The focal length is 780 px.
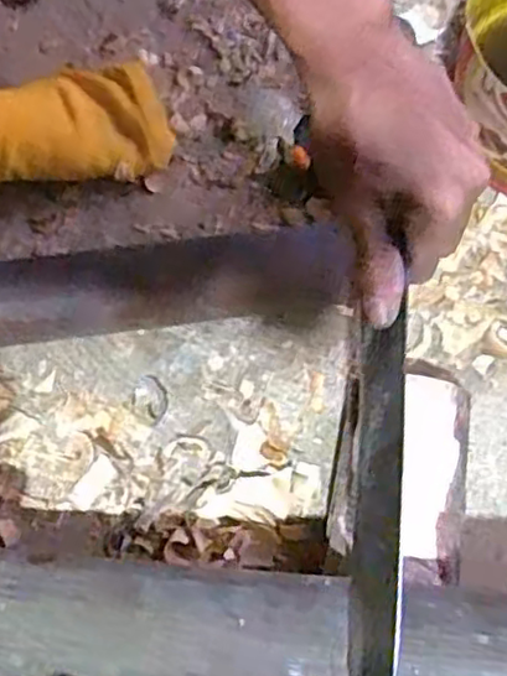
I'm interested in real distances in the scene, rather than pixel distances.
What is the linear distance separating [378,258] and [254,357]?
171 mm

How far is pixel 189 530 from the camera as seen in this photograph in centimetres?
45.7

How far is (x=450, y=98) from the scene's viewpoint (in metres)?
0.335

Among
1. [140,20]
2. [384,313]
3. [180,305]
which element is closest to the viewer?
[384,313]

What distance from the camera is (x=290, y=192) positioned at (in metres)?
0.513

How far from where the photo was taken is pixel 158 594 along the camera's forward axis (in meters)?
0.370

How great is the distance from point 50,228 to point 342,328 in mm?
209

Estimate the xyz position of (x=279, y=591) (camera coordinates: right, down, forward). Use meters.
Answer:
(0.013, 0.113, 0.361)

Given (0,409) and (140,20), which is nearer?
(0,409)

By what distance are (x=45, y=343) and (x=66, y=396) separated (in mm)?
38

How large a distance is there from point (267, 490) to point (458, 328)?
15.2 centimetres

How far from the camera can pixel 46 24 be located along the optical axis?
1.888 feet

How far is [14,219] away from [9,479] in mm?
171

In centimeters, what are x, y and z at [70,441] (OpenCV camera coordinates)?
(-10.7, 6.0, 48.2)

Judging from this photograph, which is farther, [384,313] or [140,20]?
[140,20]

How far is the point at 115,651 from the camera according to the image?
36.2cm

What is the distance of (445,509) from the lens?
39.9 cm

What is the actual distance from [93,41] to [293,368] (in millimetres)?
286

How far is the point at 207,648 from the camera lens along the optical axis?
1.161ft

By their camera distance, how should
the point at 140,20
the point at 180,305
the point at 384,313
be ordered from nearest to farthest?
1. the point at 384,313
2. the point at 180,305
3. the point at 140,20

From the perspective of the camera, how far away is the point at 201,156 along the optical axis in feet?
1.733

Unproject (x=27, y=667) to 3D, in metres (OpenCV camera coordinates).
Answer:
(-0.100, 0.147, 0.375)
